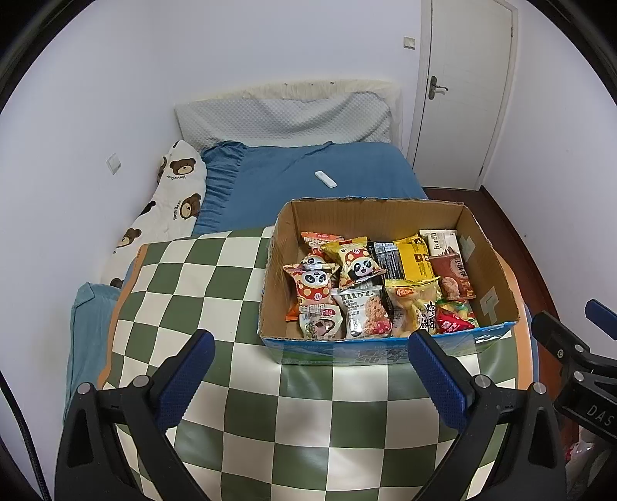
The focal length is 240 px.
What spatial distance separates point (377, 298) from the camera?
34.3cm

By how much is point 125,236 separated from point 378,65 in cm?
179.7

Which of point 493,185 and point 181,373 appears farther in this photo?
point 493,185

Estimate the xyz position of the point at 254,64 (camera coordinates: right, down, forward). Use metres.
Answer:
(-0.361, -1.264, 1.100)

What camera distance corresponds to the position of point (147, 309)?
1.280 feet

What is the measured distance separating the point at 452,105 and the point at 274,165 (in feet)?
4.754

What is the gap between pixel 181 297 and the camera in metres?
0.406

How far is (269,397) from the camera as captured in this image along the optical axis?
304mm

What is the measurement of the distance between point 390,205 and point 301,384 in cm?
32.8

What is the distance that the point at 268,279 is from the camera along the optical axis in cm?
30.3

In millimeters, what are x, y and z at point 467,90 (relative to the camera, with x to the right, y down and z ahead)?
(1200, -1303, 1137)

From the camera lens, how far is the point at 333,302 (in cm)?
35.6

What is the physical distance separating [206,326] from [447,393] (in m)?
0.385

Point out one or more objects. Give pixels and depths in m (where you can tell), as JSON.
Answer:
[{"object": "small white remote", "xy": [326, 179], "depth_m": 1.222}, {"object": "brown pack", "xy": [451, 276], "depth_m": 0.343}, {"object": "blue bedsheet", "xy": [293, 170], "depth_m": 1.296}, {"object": "cardboard box", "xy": [390, 353], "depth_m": 0.263}, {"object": "bear-print pillow", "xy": [170, 204], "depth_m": 1.068}, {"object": "clear yellow-topped bag", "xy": [415, 305]}]

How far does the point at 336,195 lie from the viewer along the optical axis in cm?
113.8

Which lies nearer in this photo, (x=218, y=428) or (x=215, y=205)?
(x=218, y=428)

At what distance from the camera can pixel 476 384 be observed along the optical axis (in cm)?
6.0

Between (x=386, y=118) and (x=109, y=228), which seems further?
(x=386, y=118)
